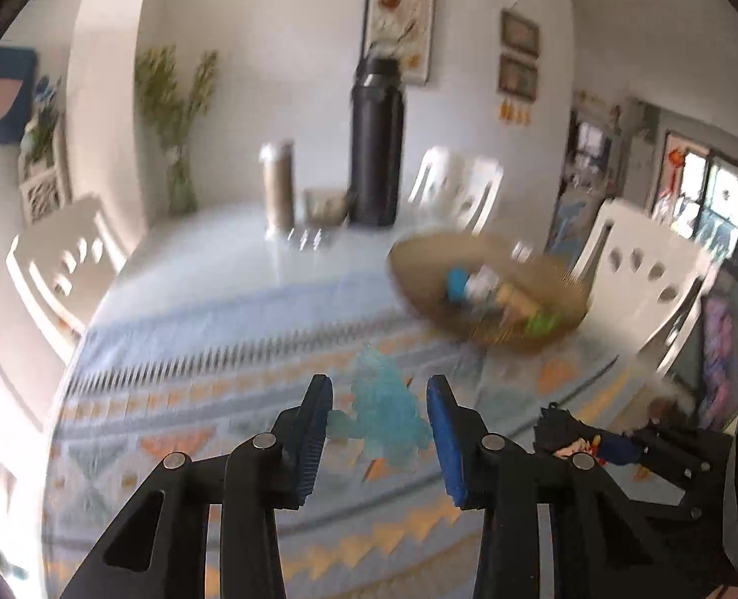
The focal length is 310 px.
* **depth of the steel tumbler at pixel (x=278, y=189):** 58 cm
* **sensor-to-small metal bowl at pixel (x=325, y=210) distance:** 61 cm
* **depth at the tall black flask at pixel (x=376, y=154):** 57 cm
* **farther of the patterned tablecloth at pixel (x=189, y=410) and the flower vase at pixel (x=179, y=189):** The flower vase
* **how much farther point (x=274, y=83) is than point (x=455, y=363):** 43 cm
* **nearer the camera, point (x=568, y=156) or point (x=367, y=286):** Point (x=367, y=286)
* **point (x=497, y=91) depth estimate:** 102 cm
